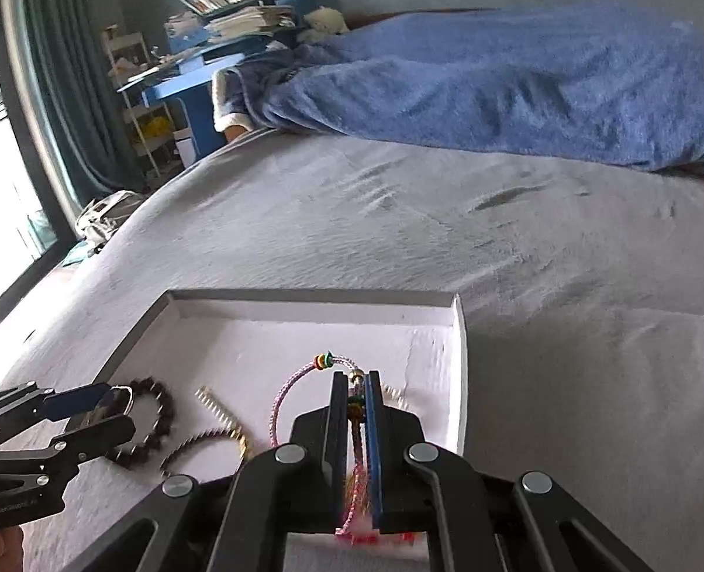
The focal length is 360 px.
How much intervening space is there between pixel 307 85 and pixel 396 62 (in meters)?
0.231

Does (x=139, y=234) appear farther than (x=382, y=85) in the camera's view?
No

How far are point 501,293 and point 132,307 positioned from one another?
423mm

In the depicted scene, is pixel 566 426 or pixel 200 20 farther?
pixel 200 20

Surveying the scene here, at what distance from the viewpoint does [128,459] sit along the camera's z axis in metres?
0.221

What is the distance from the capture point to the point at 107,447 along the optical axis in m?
0.153

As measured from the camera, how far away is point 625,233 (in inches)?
14.02

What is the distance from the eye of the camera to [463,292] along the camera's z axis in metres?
0.324

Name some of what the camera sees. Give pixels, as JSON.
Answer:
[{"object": "pink cord bracelet", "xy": [286, 398]}]

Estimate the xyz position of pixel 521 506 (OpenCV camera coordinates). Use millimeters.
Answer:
(35, 45, 58)

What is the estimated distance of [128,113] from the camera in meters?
1.617

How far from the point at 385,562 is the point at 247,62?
1.107 meters

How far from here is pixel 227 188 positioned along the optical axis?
647 millimetres

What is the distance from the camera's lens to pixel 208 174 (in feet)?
2.208

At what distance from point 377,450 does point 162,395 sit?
0.820 ft

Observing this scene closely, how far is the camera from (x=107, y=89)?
1436 millimetres

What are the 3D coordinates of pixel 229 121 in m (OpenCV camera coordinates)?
(-0.329, -0.444, 0.860)

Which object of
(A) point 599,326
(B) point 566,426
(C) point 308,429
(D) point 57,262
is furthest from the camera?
(D) point 57,262
